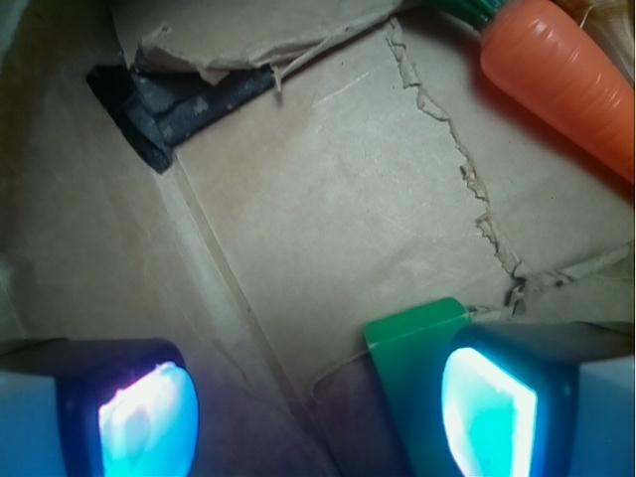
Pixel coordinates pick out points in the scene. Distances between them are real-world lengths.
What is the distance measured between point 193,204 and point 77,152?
42 mm

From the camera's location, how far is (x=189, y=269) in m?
0.121

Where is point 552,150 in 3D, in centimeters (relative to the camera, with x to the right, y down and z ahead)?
(8.5, -3.2, 10.6)

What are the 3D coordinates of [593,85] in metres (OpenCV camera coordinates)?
(0.085, -0.046, 0.085)

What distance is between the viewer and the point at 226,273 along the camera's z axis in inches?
4.72

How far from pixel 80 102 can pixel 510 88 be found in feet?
0.470

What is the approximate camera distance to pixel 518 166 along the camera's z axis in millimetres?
107

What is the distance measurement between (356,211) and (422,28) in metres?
0.070

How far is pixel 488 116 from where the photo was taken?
0.357 ft

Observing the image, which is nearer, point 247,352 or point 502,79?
point 502,79

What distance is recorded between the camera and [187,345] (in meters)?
0.115

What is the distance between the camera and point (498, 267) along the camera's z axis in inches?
4.22

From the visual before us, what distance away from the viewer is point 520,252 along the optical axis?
0.349 ft

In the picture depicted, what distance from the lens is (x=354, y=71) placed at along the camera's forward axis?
0.377 feet

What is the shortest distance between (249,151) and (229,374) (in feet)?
0.266

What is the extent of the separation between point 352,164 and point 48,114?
0.331ft

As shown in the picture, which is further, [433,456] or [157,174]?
[157,174]

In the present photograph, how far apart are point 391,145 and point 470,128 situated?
2.8 cm

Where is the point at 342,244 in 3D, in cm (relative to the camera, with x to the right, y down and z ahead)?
(1.4, 0.1, 11.4)

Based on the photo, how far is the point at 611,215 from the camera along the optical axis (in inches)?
4.02

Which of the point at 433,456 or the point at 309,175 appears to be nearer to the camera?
the point at 433,456
